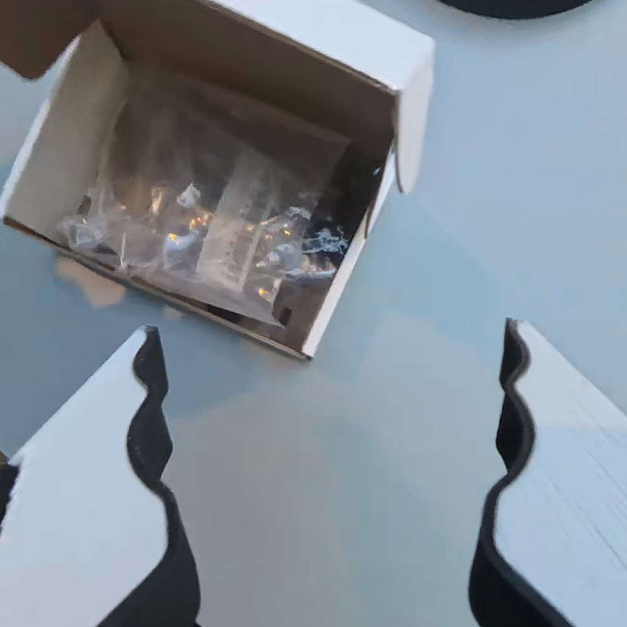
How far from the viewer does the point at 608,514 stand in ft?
0.238

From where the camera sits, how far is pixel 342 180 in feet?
0.815

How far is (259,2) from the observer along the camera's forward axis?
0.119 metres

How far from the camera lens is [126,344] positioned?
0.121 meters

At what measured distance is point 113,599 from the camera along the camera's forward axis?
62 millimetres

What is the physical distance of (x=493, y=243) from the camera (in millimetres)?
297

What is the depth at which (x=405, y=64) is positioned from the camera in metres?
0.120

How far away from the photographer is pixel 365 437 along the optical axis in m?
0.280

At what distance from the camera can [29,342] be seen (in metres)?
0.288
